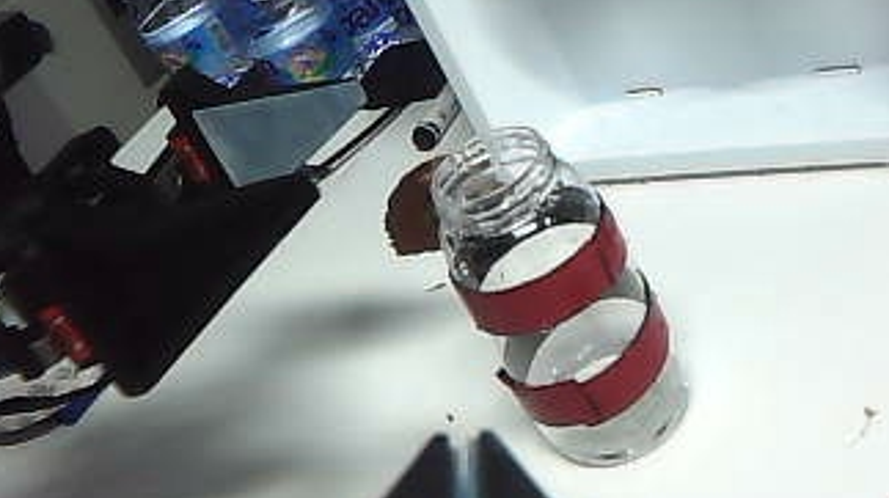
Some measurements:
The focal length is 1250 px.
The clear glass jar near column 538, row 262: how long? 13 cm.
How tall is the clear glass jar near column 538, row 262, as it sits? 12 cm.
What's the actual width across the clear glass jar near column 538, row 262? 5 cm.
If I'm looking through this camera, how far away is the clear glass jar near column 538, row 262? 43 cm.
